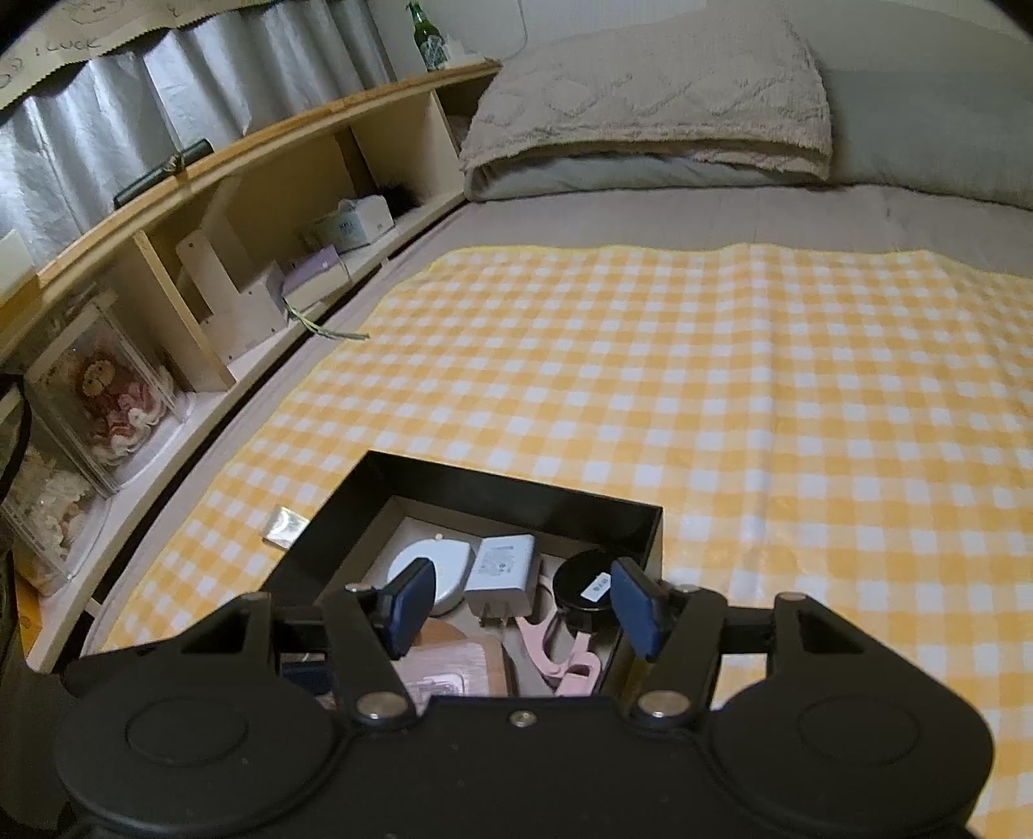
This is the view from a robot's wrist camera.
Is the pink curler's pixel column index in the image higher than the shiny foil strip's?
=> yes
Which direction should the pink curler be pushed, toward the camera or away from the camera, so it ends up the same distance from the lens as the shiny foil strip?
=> away from the camera
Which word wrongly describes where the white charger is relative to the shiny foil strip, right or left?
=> left
